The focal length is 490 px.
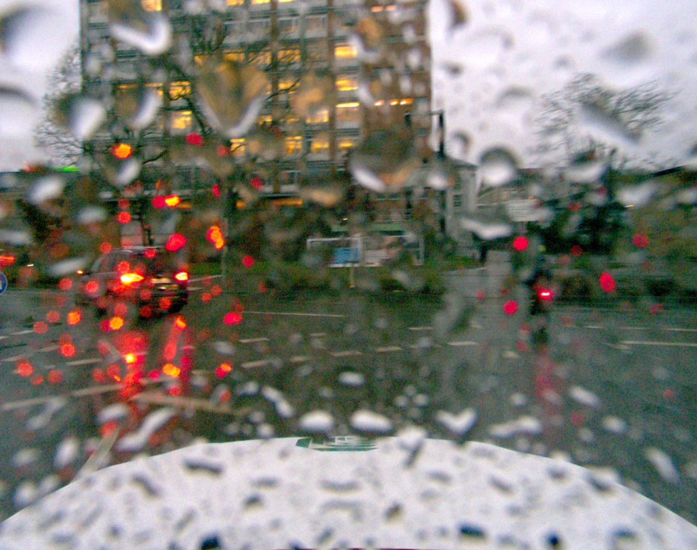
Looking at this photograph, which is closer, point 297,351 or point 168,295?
point 297,351

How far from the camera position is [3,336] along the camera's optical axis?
1154 centimetres

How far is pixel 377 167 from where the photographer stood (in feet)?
193

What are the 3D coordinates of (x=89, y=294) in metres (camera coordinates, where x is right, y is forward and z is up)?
(-6.76, 12.48, -0.50)

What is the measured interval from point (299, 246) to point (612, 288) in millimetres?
27498

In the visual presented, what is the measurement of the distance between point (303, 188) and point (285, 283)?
3871 cm

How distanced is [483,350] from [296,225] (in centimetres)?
3246

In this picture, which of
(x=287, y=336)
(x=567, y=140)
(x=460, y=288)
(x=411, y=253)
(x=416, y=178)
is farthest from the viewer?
(x=567, y=140)

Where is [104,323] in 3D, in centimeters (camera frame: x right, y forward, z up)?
(-564, 1111, -109)

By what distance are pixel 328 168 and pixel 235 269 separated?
1161 inches

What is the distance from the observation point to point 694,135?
628 inches

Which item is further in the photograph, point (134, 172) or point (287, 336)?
point (134, 172)

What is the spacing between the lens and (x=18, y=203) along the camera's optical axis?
11.7m

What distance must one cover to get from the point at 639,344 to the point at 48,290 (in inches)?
513

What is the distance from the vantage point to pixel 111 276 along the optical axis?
1132cm

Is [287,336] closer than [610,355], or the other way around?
[610,355]

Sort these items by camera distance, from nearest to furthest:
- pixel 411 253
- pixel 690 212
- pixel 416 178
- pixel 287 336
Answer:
1. pixel 287 336
2. pixel 690 212
3. pixel 411 253
4. pixel 416 178

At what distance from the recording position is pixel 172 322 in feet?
38.8

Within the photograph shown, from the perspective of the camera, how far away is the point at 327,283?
19.8 metres

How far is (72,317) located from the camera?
12360mm

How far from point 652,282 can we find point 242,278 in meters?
18.0

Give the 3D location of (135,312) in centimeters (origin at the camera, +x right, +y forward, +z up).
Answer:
(-507, 1149, -87)

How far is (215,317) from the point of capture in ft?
40.2
